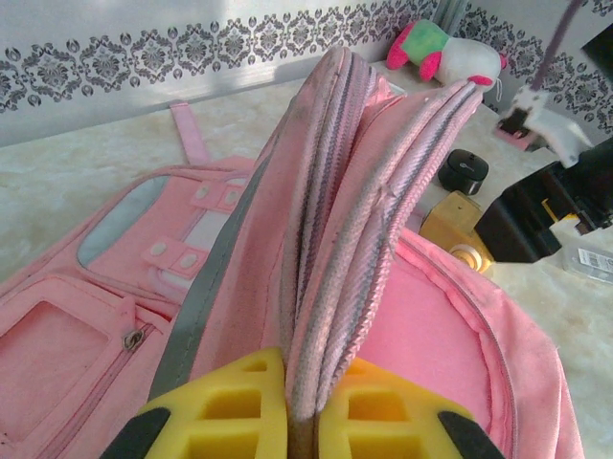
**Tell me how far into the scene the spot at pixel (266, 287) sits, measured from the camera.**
Estimated at 0.108 m.

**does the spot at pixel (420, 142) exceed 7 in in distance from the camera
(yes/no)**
no

